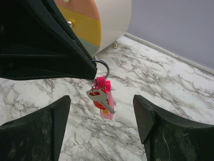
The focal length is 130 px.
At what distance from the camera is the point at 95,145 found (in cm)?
31.0

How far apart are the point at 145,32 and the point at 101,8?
1.035 ft

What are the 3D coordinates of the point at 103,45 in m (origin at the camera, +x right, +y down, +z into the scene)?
(-0.014, -0.117, 0.437)

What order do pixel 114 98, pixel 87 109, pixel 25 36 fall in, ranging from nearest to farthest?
pixel 25 36 → pixel 87 109 → pixel 114 98

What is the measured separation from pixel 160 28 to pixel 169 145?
1.875 ft

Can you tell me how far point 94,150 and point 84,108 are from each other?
114 millimetres

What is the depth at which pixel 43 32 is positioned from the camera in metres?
0.10

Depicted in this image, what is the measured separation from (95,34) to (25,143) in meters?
0.36

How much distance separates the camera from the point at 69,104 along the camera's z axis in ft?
0.48

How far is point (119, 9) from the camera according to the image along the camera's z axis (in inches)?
15.80

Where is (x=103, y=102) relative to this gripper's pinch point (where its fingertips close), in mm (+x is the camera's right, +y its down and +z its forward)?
(2, 8, 13)

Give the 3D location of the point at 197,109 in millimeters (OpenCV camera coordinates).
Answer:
(261, 82, 380)

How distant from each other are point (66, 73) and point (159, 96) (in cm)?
34.7

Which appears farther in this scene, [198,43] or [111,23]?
[198,43]

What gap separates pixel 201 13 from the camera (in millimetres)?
429

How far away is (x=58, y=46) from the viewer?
10.6cm

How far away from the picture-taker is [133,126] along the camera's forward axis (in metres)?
0.34

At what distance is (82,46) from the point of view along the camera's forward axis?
0.414 ft

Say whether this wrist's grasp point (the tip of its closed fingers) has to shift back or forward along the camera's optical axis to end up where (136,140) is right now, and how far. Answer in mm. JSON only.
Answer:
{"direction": "forward", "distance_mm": 170}

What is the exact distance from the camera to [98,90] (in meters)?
0.15

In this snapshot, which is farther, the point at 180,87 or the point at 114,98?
the point at 180,87

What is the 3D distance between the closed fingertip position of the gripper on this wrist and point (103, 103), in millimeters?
17

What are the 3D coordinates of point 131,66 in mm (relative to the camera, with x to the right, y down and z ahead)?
(91, -57, 496)

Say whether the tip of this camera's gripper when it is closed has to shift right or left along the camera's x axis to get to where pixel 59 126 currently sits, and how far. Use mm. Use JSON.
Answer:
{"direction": "left", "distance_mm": 35}

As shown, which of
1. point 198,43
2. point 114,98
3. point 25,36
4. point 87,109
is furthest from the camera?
point 198,43

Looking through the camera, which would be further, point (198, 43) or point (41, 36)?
point (198, 43)

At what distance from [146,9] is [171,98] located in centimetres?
37.4
